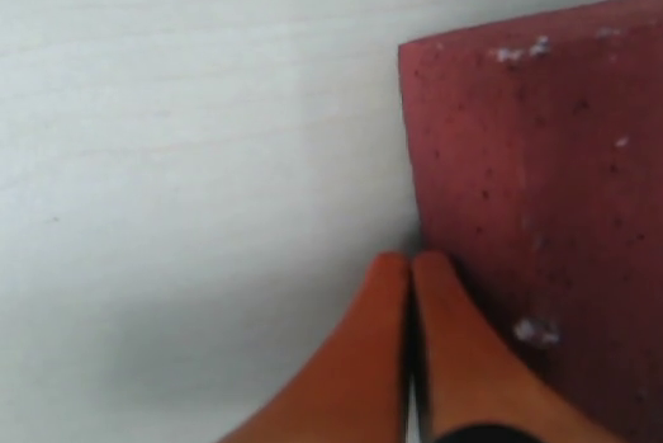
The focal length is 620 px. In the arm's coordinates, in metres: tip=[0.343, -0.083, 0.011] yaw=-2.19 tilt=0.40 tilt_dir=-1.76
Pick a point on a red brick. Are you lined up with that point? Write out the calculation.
Red brick: pixel (612, 171)
Spot straight below the gripper: (379, 264)
Gap right in the picture ≈ 0.015 m
Gap up in the picture ≈ 0.033 m
Picture right, in the arm's axes = (cos(yaw), sin(yaw)) = (cos(-2.19), sin(-2.19)) = (-0.580, -0.814)
Picture up, in the arm's axes = (-sin(yaw), cos(yaw)) = (0.814, -0.580)
Move = gap right · picture right + gap up · picture up = 0.015 · (-0.580, -0.814) + 0.033 · (0.814, -0.580) = (0.018, -0.031) m
Target = tip + move = (0.343, -0.083) + (0.018, -0.031) = (0.361, -0.114) m
Length of the move = √(0.018² + (-0.031)²) = 0.036 m
Lined up (within 0.02 m)? 0.036 ≥ 0.02, so no
